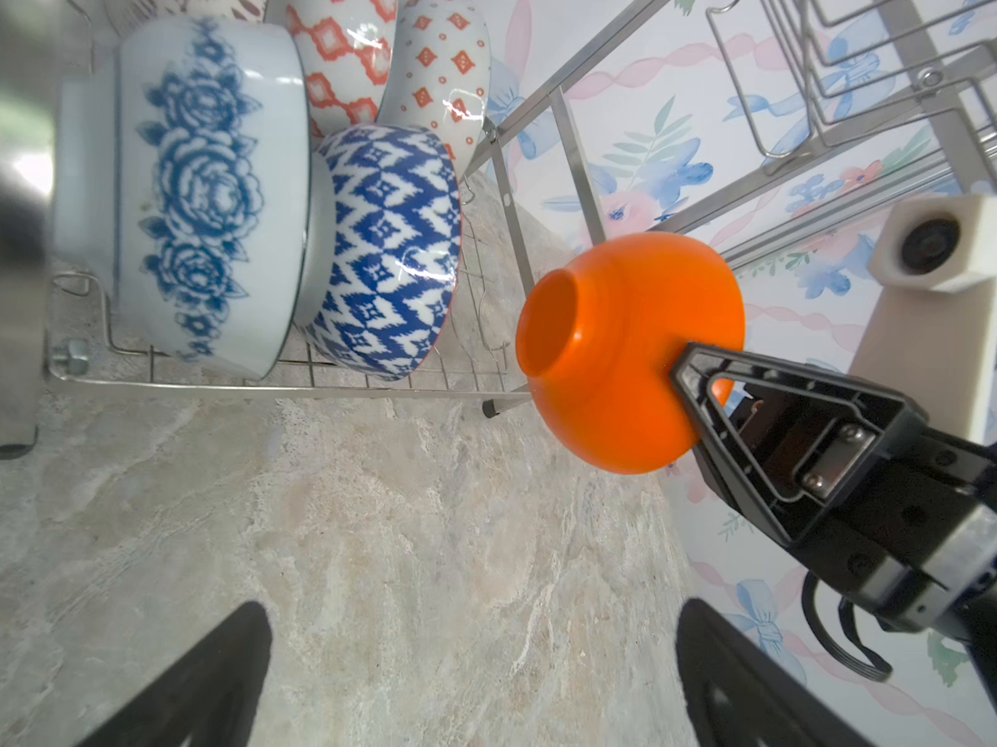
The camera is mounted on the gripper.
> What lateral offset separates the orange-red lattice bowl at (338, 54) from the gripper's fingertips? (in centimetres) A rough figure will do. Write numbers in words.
Six centimetres to the left.
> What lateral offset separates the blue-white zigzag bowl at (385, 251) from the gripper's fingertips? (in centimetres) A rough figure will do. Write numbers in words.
Three centimetres to the left.
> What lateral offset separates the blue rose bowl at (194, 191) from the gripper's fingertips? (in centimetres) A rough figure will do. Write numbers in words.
Seven centimetres to the left.
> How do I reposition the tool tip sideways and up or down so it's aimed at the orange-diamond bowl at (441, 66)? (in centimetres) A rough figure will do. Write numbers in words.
One centimetre to the left / thirteen centimetres up.
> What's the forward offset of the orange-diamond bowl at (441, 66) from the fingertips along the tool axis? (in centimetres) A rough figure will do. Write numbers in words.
Twenty-two centimetres.
